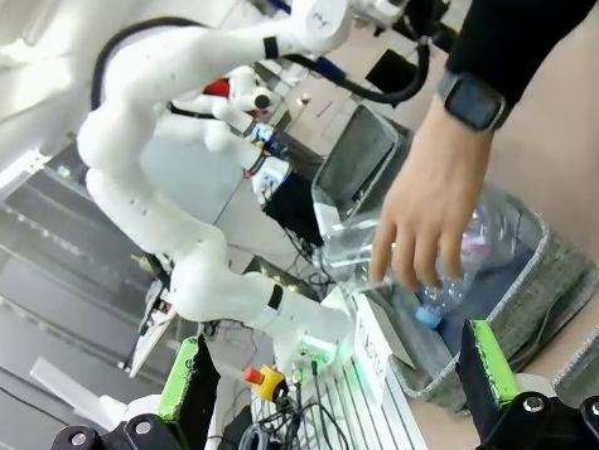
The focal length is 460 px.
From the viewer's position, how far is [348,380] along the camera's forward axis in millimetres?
824

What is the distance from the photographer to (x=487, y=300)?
54.8cm

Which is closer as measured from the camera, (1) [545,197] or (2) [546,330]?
(2) [546,330]

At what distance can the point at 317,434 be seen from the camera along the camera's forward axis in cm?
82.6

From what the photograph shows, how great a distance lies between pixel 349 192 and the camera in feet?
3.425

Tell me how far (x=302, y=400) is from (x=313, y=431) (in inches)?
4.35

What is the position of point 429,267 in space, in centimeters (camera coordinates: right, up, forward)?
(11.8, -3.9, 40.7)

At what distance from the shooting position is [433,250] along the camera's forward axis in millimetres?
401

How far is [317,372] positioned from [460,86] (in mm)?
744

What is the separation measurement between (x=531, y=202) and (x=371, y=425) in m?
0.431

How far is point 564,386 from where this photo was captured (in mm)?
287

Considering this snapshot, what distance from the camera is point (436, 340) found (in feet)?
1.915

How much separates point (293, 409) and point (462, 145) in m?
0.757

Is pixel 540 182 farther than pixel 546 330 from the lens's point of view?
Yes

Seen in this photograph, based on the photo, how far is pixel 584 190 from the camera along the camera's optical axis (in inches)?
19.56

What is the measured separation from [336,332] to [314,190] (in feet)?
1.047

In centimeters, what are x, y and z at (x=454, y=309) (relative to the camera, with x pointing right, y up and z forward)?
(21.0, -11.4, 59.3)

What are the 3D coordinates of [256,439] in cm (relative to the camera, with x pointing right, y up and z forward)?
(-10.1, -48.9, 97.1)

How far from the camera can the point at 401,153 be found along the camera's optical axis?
0.759 m

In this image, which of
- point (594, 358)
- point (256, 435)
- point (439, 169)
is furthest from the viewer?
point (256, 435)

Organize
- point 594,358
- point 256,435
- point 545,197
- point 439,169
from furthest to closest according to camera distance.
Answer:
point 256,435 > point 545,197 > point 439,169 > point 594,358

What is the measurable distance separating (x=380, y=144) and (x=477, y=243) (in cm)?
46.1
